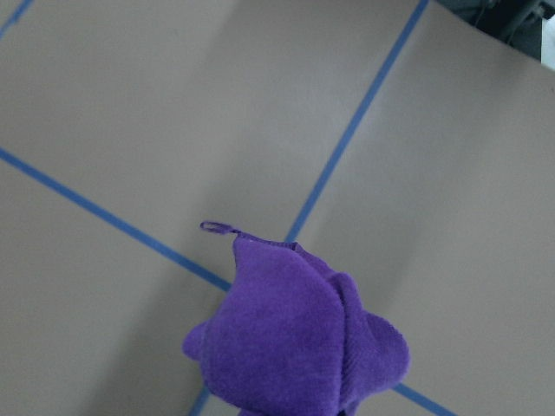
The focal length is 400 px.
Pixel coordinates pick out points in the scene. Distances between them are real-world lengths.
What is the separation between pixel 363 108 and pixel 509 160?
0.550 feet

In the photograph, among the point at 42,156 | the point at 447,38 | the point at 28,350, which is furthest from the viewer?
the point at 447,38

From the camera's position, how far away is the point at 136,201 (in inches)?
16.18

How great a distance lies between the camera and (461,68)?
446 mm

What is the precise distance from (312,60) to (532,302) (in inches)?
13.60

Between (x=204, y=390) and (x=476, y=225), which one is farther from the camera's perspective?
(x=476, y=225)

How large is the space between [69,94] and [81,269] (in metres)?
0.19

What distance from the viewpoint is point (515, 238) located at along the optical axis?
42.1cm

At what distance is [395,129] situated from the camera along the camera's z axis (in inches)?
17.05

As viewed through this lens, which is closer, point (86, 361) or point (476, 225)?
point (86, 361)

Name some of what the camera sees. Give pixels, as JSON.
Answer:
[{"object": "deep-purple towel", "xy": [295, 347]}]

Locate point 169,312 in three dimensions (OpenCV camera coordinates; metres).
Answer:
(-0.107, 0.105, 0.397)

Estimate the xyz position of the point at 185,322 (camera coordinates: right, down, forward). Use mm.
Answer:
(-92, 115, 396)

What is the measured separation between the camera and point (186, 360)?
0.39 m

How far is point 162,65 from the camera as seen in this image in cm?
43.4

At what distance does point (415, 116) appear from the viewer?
1.431 ft

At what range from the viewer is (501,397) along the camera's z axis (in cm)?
39.7

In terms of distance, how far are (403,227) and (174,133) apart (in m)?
0.26
